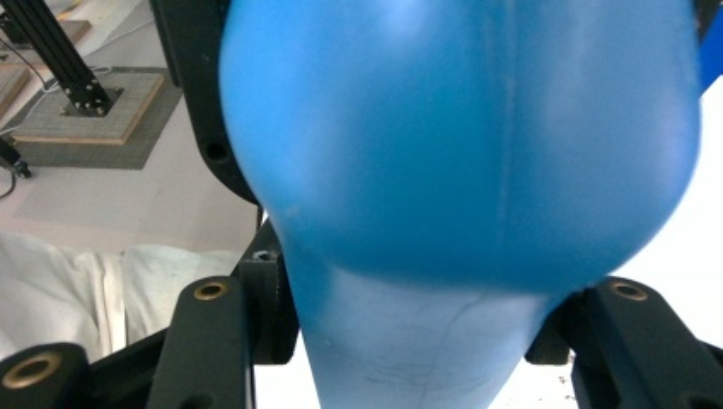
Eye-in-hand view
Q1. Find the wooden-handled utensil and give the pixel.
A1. not visible

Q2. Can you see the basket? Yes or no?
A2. no

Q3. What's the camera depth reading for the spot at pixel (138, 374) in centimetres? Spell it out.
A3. seven centimetres

